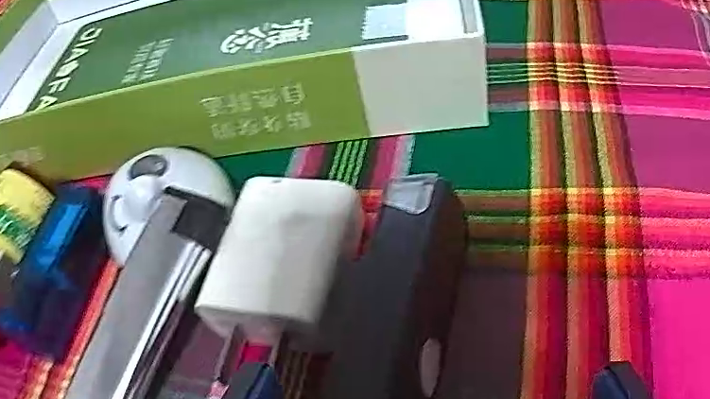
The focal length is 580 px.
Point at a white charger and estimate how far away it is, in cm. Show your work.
Location: (291, 233)
Edges: (248, 341), (315, 180)
Size in pixels = √((315 - 248)² + (341 - 180)²) = 174 px
Physical size ≈ 4.4 cm
Distance = focal length × physical size / size in pixels = 580 × 4.4 / 174 = 14.7 cm
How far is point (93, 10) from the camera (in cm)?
27.7
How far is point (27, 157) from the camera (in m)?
0.176
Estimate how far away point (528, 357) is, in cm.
13.2
